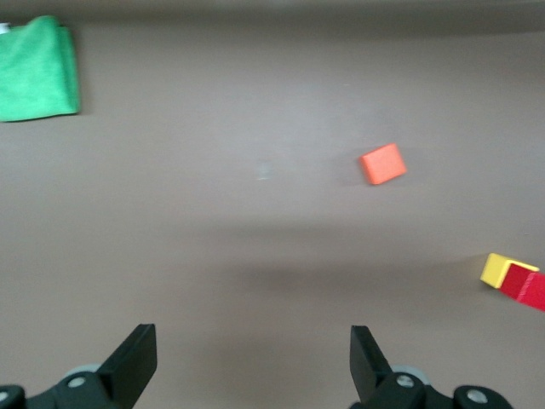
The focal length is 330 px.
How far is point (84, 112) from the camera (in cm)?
56.4
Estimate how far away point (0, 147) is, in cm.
57.9
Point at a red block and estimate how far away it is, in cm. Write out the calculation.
Pixel: (523, 285)
Edges: (521, 303), (531, 271)
Apparent size = sqrt((531 - 521)^2 + (303 - 271)^2) = 34 px
True size: about 4.8 cm
Depth = focal length * true size / apparent size = 330 * 4.8 / 34 = 46.6 cm
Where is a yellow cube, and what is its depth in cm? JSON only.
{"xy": [496, 266], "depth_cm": 52.8}
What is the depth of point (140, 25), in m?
0.541
